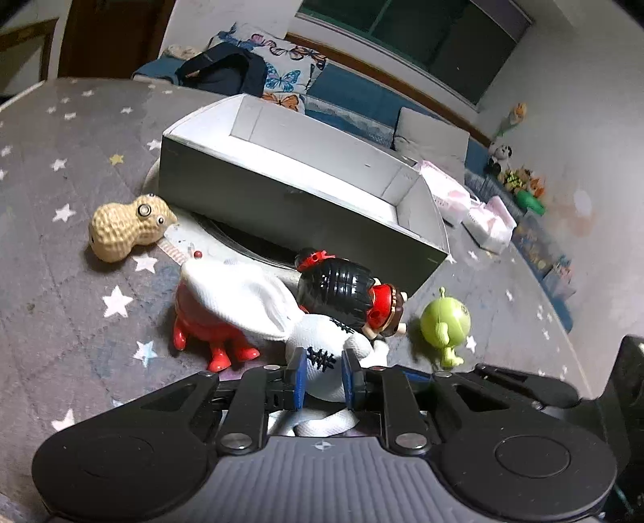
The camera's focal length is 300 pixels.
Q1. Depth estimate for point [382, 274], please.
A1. 28.6 cm

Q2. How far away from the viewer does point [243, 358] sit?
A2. 17.8 cm

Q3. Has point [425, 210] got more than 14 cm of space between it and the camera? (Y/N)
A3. Y

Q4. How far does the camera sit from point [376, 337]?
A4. 23.0 cm

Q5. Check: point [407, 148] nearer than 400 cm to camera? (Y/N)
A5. Y

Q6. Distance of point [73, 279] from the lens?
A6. 16.3 cm

